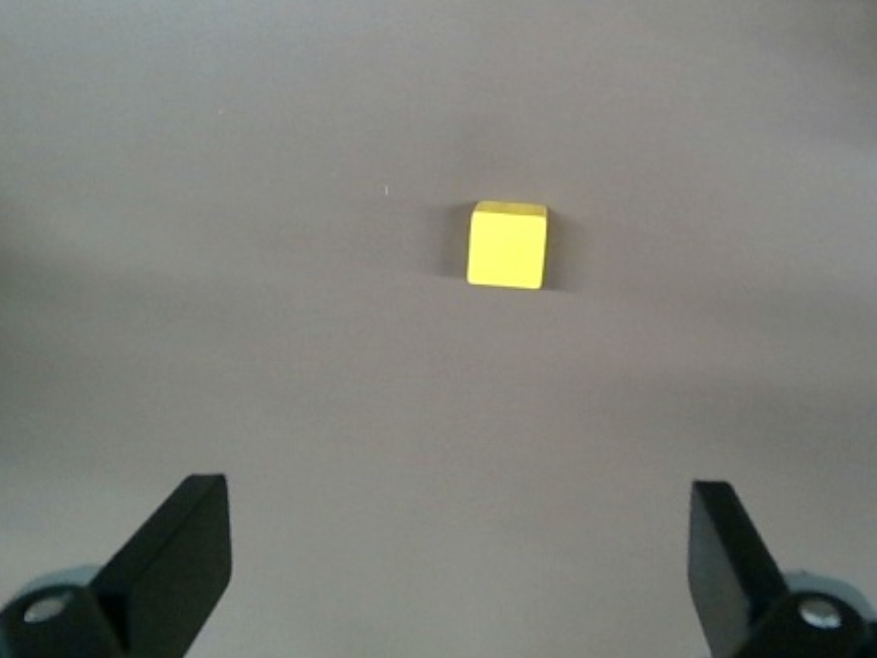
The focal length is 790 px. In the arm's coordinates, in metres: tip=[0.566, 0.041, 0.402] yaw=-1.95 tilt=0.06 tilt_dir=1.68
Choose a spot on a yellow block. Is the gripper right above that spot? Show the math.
Yellow block: pixel (506, 236)
Spot straight below the gripper: (524, 229)
Offset right in the image ≈ -0.012 m
Offset up in the image ≈ -0.005 m
Image right, in the arm's axes = (cos(yaw), sin(yaw)) = (cos(-1.95), sin(-1.95)) = (-0.370, -0.929)
Image up, in the arm's axes = (-sin(yaw), cos(yaw)) = (0.929, -0.370)
Move = offset right * image right + offset up * image up = -0.012 * (-0.370, -0.929) + (-0.005) * (0.929, -0.370) = (0.000, 0.013) m
Target = tip + move = (0.566, 0.041) + (0.000, 0.013) = (0.566, 0.054) m
Length of the move = sqrt(0.000^2 + 0.013^2) = 0.013 m
Lined up (within 0.02 m)? 0.013 < 0.02, so yes
